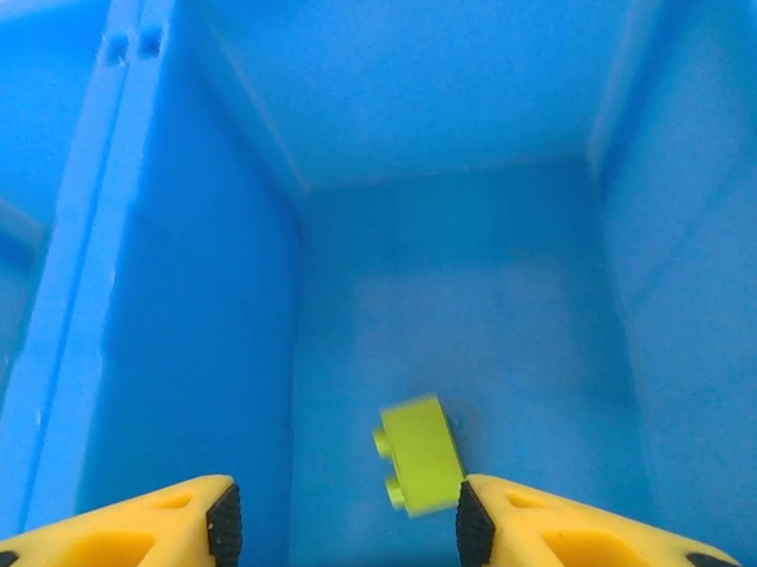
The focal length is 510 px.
[request] After a quarter turn to the left, which edge would the blue bin located at (233, 227) be closer to, the top or bottom?
[reply] Bottom.
[request] Moving sideways at a steady speed, the blue bin located at (233, 227) would exit the picture quickest by heading which way, right or left?
[reply] Left.
